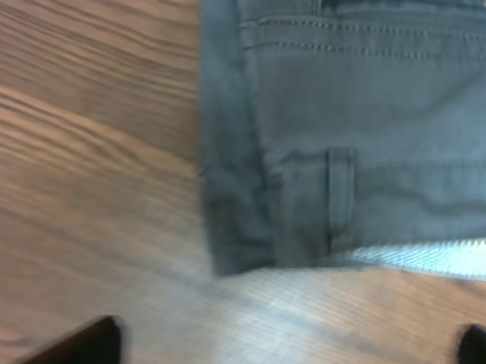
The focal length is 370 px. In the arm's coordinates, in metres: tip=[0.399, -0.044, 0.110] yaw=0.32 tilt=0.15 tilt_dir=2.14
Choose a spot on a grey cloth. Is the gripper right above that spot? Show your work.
Grey cloth: at (426, 121)
Spot straight below the gripper: (299, 202)
Error right in the image ≈ 0.066 m
Error up in the image ≈ 0.046 m
Image right, in the arm's axes = (cos(yaw), sin(yaw)) = (cos(0.32), sin(0.32)) = (0.949, 0.315)
Image up, in the arm's axes = (-sin(yaw), cos(yaw)) = (-0.315, 0.949)
Move = error right * image right + error up * image up = 0.066 * (0.949, 0.315) + 0.046 * (-0.315, 0.949) = (0.048, 0.064) m
Target = tip + move = (0.399, -0.044) + (0.048, 0.064) = (0.447, 0.020) m
Distance to move = sqrt(0.048^2 + 0.064^2) = 0.080 m
Lined up (within 0.02 m)? 0.080 >= 0.02, so no
